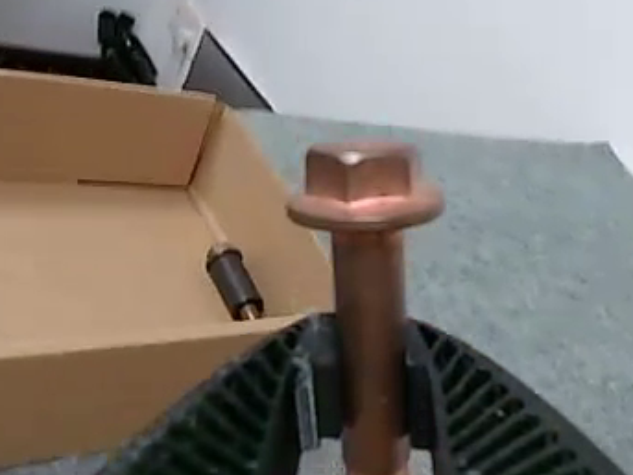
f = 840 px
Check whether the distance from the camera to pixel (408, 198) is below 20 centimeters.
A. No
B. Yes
B

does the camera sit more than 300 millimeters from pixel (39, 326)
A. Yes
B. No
A

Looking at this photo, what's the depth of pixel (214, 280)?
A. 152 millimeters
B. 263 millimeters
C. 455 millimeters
C

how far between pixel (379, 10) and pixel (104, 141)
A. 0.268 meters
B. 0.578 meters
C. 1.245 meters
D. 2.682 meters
B

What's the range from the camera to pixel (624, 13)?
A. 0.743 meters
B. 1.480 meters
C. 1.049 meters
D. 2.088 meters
A

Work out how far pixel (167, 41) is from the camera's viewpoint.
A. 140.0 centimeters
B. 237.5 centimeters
A

